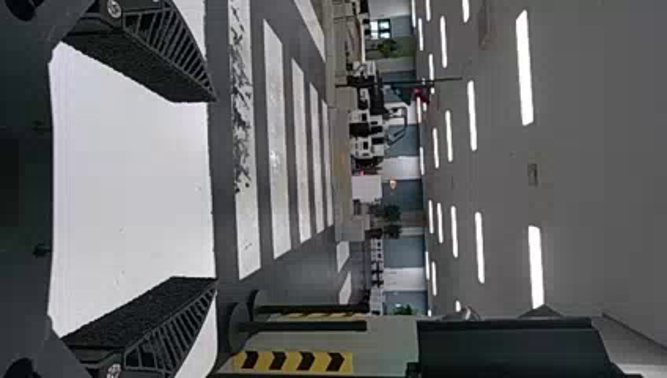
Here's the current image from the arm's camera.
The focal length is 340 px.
Which object has the greater depth, point (480, 24) or point (637, 306)?
A) point (480, 24) B) point (637, 306)
Answer: A
Which object has the greater depth, point (637, 218) or point (412, 279)?
A) point (412, 279) B) point (637, 218)
Answer: A
Which object has the greater depth, point (329, 265) or point (408, 52)?
A) point (408, 52) B) point (329, 265)
Answer: A
Give the depth of point (343, 164) relative to the camera.
A) 3.14 metres B) 7.38 metres C) 4.82 metres
Answer: B
Please estimate how far point (343, 164) lies from point (329, 265).
A) 3.79 metres B) 2.38 metres
Answer: B
dist point (412, 279) to point (480, 24)?
A) 19.23 metres B) 34.02 metres C) 10.87 metres D) 6.14 metres
Answer: C
Between point (408, 52) and point (637, 218), how far is it?
A) 12.43 metres B) 24.87 metres C) 6.21 metres D) 49.77 metres
Answer: A
